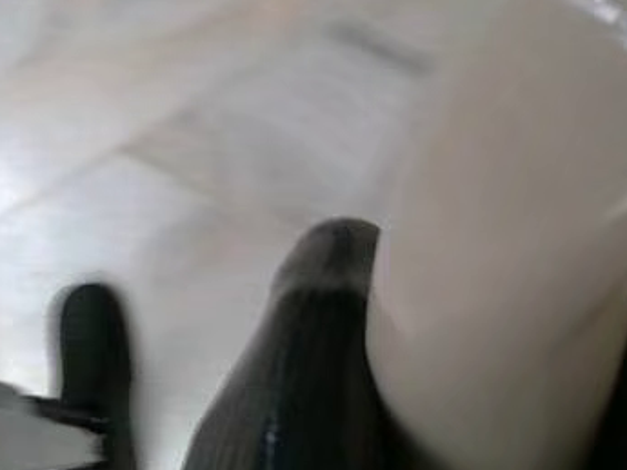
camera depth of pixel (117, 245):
27 in
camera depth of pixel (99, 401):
25 in
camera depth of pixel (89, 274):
27 in
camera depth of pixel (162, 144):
27 in
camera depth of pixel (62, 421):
21 in
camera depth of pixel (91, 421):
24 in
